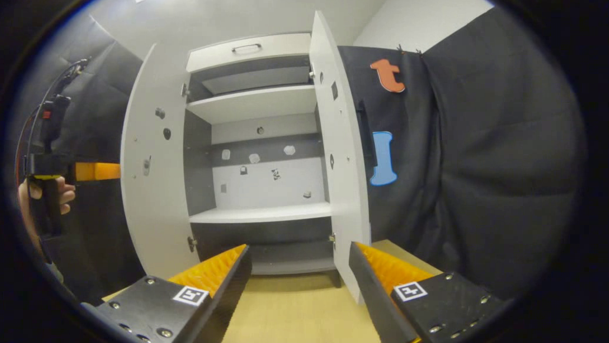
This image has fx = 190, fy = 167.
Operator: Quick check: how far is the spot at pixel x=319, y=86 from the spot at pixel x=392, y=203, in cm?
Robot: 74.1 cm
Operator: Along the viewing direction, how far away is the spot at pixel x=223, y=51, in cm?
Robot: 52.7 cm
Operator: What distance separates the spot at pixel x=266, y=84 from the camera, in cm?
Robot: 75.2 cm
Operator: Depth ordering question: the spot at pixel x=392, y=203 in front of the spot at pixel x=319, y=86 relative to the camera? (yes/no)
Robot: No
